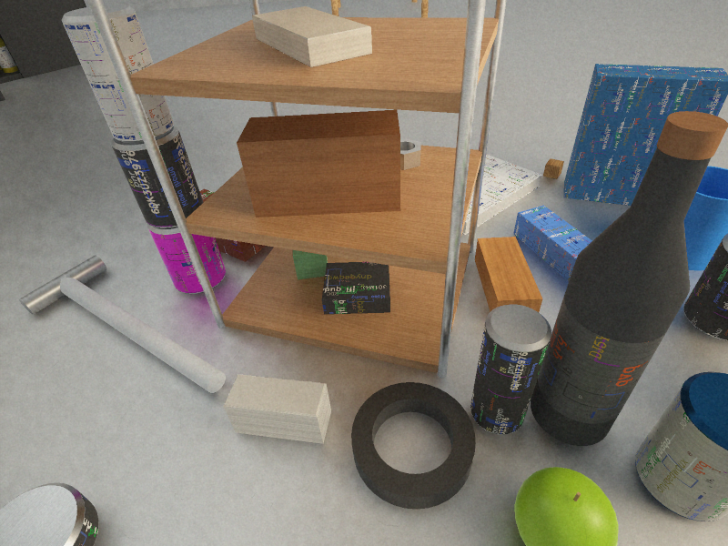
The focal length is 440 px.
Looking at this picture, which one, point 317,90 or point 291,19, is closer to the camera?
point 317,90

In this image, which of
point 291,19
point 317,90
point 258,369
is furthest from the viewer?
point 258,369

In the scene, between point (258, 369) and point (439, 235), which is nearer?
point (439, 235)

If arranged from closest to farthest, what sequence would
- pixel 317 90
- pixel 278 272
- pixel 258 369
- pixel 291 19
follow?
1. pixel 317 90
2. pixel 291 19
3. pixel 258 369
4. pixel 278 272

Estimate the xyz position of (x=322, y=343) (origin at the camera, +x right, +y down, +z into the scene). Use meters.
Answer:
(-0.049, 0.084, 0.526)

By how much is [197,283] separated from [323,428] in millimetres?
290

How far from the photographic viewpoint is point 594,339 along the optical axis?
0.34 metres

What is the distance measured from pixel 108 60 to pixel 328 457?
0.44 metres

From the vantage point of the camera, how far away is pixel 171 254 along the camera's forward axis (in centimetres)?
56.9

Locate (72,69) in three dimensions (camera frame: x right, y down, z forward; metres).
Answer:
(-1.045, -0.729, 1.578)

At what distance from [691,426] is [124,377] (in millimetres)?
555

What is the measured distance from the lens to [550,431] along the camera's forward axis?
42.8 cm

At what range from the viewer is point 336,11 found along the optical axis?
1.86 m

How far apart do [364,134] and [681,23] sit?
71.06 inches

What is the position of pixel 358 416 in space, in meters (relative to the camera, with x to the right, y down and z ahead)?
(-0.006, 0.141, 0.432)

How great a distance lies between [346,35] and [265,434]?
1.234ft

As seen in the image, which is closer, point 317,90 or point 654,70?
point 317,90

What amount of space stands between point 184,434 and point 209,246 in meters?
0.25

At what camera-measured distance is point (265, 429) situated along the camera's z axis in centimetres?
43.6

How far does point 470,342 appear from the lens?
524mm

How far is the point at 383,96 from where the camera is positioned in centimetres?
31.2

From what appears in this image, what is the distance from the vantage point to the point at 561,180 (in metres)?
0.80

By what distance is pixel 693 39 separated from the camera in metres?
1.42
